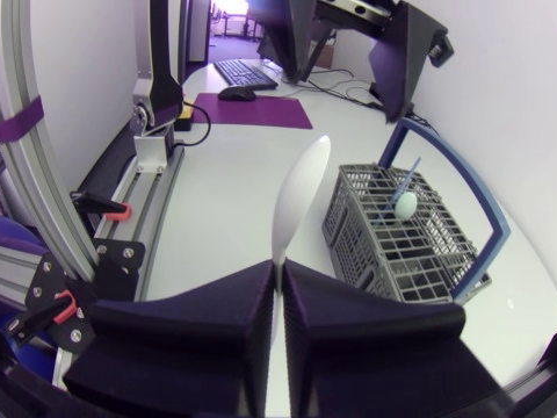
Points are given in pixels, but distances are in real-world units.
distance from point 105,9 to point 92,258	197 cm
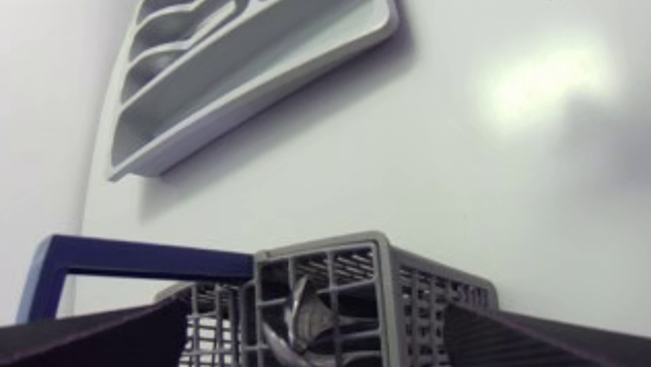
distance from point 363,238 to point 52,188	65 cm
